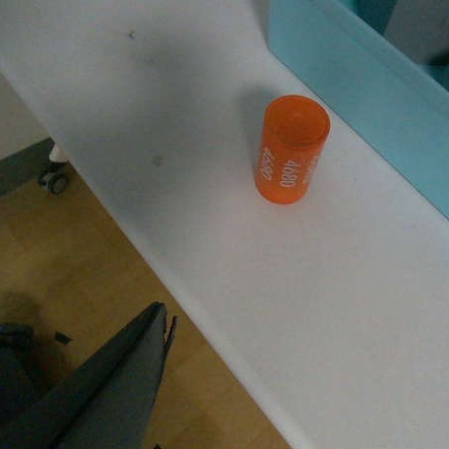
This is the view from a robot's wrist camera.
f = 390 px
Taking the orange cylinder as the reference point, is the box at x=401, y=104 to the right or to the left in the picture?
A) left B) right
B) right
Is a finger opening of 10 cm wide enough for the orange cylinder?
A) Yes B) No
A) Yes
